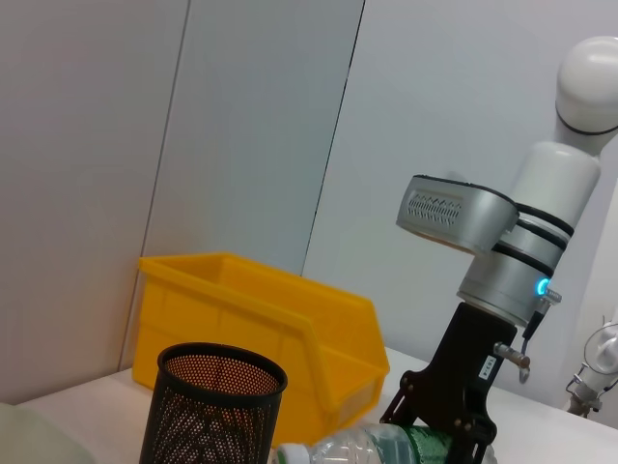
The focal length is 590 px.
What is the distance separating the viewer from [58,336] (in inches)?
19.58

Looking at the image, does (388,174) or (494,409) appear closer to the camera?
(494,409)

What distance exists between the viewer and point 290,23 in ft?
2.334

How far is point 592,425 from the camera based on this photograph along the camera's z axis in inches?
28.99

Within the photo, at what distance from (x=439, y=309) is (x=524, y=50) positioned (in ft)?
1.250

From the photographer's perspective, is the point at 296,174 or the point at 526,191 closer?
the point at 526,191

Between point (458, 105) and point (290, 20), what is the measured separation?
0.286 meters

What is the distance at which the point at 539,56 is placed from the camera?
0.809 metres

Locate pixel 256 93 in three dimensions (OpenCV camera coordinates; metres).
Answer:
(-0.053, -0.163, 0.681)

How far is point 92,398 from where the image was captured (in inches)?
20.17

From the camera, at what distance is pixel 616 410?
2.284m

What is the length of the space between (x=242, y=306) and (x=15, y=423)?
0.624 feet

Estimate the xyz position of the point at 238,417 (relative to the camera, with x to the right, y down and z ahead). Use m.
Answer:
(-0.037, 0.104, 0.337)

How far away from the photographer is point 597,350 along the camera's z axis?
1.926 meters

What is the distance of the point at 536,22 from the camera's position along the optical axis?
80.9 centimetres

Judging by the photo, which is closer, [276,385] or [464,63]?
[276,385]

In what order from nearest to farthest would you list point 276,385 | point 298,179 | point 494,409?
point 276,385
point 494,409
point 298,179

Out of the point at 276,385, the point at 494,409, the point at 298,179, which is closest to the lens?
the point at 276,385

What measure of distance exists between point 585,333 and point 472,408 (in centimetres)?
210.4

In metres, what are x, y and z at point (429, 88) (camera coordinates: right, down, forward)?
(0.186, -0.214, 0.866)

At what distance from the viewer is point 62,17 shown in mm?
421

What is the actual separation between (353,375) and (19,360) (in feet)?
0.972

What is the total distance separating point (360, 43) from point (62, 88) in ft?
1.864
